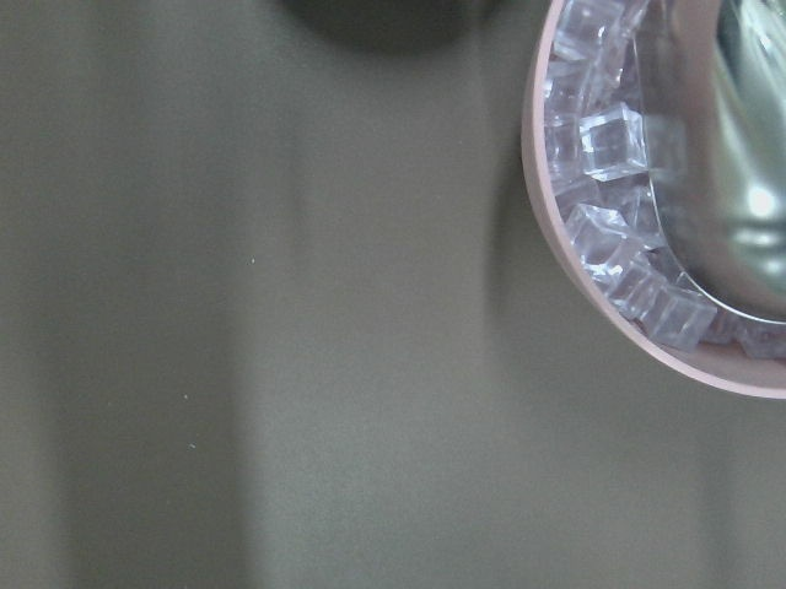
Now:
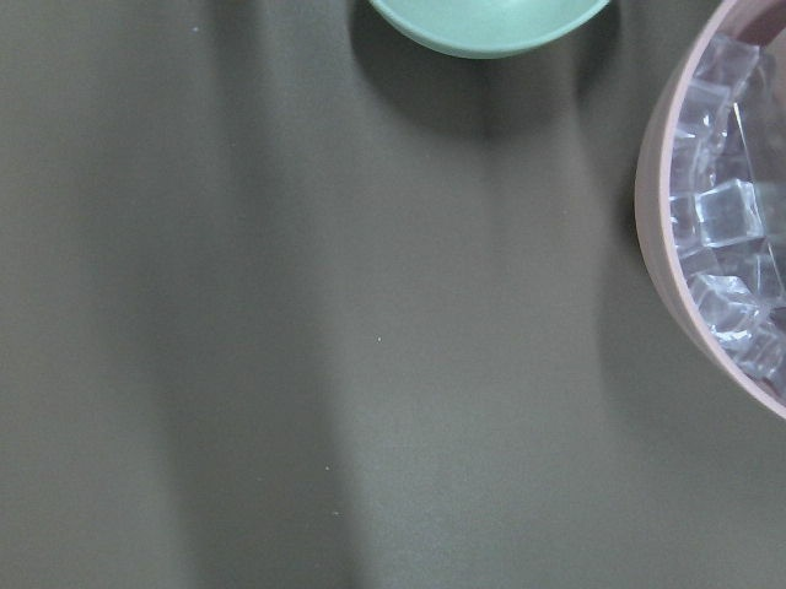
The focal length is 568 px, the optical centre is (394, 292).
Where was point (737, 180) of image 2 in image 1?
[623, 107]
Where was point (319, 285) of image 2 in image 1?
[193, 194]
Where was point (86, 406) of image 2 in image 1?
out of view
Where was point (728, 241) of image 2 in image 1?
[612, 173]
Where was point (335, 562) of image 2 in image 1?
[191, 495]
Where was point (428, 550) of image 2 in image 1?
[291, 486]
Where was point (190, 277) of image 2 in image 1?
[46, 171]
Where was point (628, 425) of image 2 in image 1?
[507, 369]
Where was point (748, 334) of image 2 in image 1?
[621, 268]
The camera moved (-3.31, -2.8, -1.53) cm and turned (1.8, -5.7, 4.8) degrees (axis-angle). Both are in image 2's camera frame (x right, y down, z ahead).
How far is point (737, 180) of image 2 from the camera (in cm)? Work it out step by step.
Same point in image 1: (623, 107)
Lens distortion: small
Corrected for the turn = (623, 107) rotated by (-1.8, 5.7, -4.8) degrees = (672, 97)
Shift in y = 97 - 180 = -83 px
Pixels from centre = 97 - 292 = -195 px
Depth = (focal length × move down - pixels from centre × move ahead) / shift = (568 × (-2.8) - (-195) × (-1.53)) / (-83) = (-1590.4 - 298.35) / (-83) = -1888.75 / (-83) = 22.8 cm
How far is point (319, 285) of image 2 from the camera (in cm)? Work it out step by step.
Same point in image 1: (193, 194)
Lens distortion: small
Corrected for the turn = (193, 194) rotated by (-1.8, 5.7, -4.8) degrees = (249, 229)
Shift in x = 249 - 319 = -70 px
Pixels from centre = 249 - 394 = -145 px
Depth = (focal length × move right - pixels from centre × move ahead) / shift = (568 × (-3.31) - (-145) × (-1.53)) / (-70) = (-1880.08 - 221.85) / (-70) = -2101.93 / (-70) = 30.0 cm
